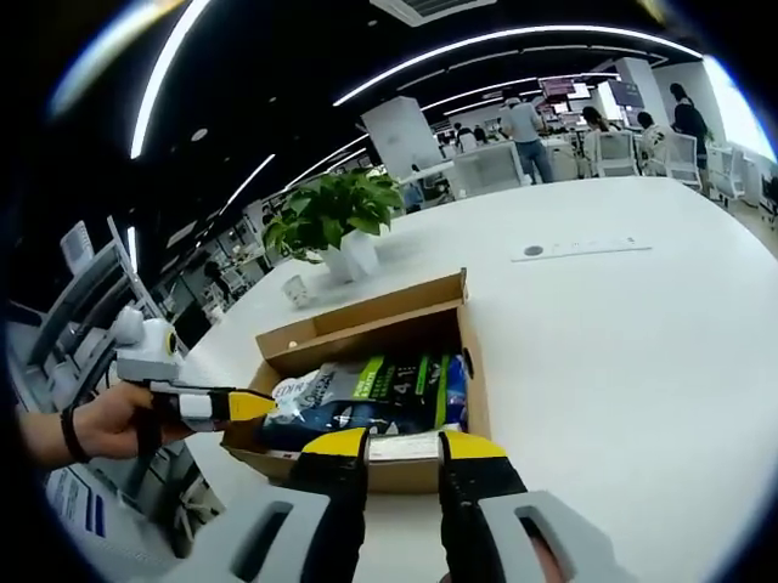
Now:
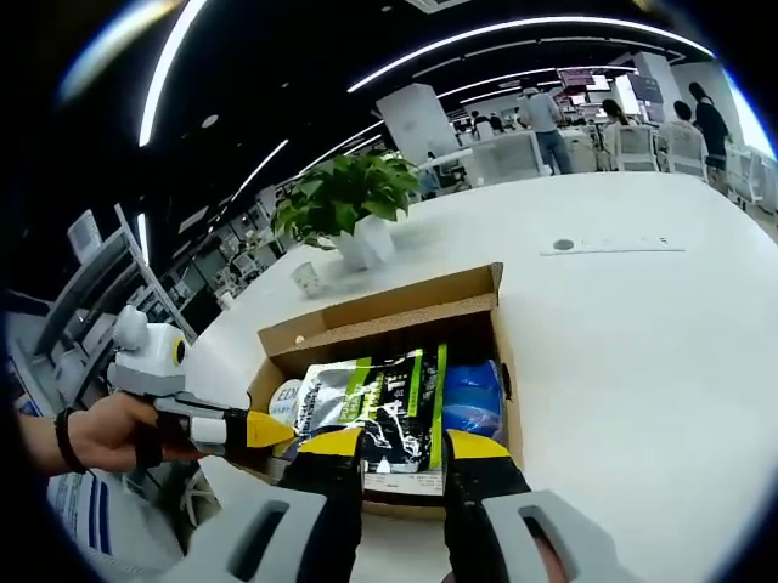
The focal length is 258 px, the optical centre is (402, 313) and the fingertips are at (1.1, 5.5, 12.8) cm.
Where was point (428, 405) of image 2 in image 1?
[409, 395]
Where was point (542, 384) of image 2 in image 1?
[509, 378]
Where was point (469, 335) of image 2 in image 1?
[439, 333]
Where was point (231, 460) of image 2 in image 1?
[229, 448]
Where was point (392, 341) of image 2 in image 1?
[374, 342]
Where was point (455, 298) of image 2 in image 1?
[430, 302]
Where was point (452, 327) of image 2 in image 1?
[424, 326]
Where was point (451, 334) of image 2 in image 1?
[423, 332]
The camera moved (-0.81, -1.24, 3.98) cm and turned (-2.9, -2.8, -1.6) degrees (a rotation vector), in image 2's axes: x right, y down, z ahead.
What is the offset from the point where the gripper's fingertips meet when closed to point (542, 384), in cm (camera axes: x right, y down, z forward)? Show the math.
Same point in image 1: (509, 378)
Lens distortion: too large to triangulate
Depth by eye: about 22.0 cm
Right of the camera: about 13.8 cm
Down from the camera: about 7.0 cm
Offset = (right, down, depth) - fingertips = (13.8, 7.0, 22.0) - (1.1, 5.5, 12.8) = (12.7, 1.5, 9.2) cm
Between the fingers? no
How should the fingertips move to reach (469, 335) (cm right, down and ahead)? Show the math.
Same point in image 1: (439, 333)
Lens distortion: too large to triangulate
Depth by eye: about 22.6 cm
Right of the camera: about 6.1 cm
Down from the camera: about 2.1 cm
Offset = (right, down, depth) - fingertips = (6.1, 2.1, 22.6) - (1.1, 5.5, 12.8) = (5.0, -3.4, 9.8) cm
Between the fingers? no
